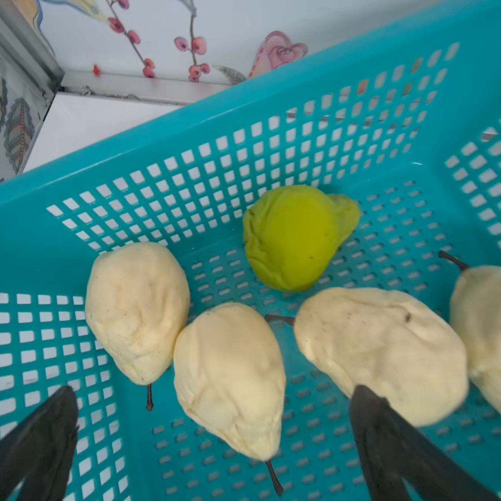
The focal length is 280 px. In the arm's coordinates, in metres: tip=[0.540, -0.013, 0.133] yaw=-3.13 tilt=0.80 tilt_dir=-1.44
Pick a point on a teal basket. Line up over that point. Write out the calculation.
Teal basket: pixel (451, 119)
Spot straight below the gripper: (228, 382)
Offset right in the image ≈ 0.151 m
Offset up in the image ≈ 0.149 m
Image right, in the arm's axes = (cos(yaw), sin(yaw)) = (cos(-3.13), sin(-3.13)) = (-1.000, -0.012)
Image up, in the arm's axes = (-sin(yaw), cos(yaw)) = (0.012, -1.000)
Move = offset right × image right + offset up × image up = 0.151 × (-1.000, -0.012) + 0.149 × (0.012, -1.000) = (-0.149, -0.151) m
Target = tip + move = (0.540, -0.013) + (-0.149, -0.151) = (0.391, -0.164) m
Length of the move = √((-0.149)² + (-0.151)²) = 0.212 m
Lined up before moving (within 0.02 m)? 0.212 ≥ 0.02, so no
